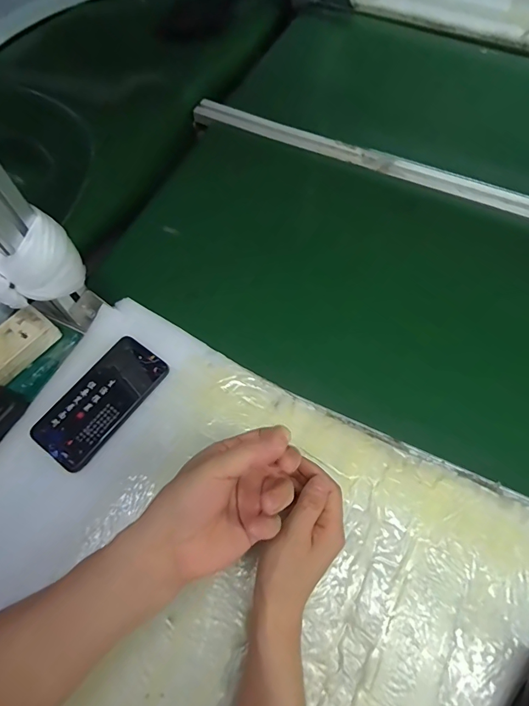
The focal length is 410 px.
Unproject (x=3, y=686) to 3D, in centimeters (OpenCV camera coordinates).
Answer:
(-18.8, 24.0, 29.6)

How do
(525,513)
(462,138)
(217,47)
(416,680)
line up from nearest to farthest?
(416,680), (525,513), (462,138), (217,47)

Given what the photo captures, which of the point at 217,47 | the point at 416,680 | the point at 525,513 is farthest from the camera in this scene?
the point at 217,47

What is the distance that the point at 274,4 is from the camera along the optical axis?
91.3 centimetres

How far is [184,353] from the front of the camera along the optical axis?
1.683 feet

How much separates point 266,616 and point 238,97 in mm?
852

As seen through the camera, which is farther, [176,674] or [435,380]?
[435,380]

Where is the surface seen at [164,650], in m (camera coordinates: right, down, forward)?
(-0.093, 0.277, 0.383)

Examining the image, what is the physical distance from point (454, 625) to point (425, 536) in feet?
0.257

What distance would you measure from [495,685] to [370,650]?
0.369ft

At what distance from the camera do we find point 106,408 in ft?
1.541

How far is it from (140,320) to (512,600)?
19.66 inches

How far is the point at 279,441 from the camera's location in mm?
304

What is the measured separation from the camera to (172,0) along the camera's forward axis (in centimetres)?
92.4

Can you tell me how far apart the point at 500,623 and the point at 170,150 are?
2.608 feet

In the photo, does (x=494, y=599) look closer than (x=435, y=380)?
Yes

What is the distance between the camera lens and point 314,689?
37.2 centimetres

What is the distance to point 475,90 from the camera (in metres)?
0.772

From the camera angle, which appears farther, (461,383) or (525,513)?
(461,383)

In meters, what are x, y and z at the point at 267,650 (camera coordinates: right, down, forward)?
(0.002, 0.236, 0.326)

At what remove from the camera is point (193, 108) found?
0.741 meters

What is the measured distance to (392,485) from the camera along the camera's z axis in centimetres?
44.1

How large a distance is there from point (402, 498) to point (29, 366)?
46.9cm
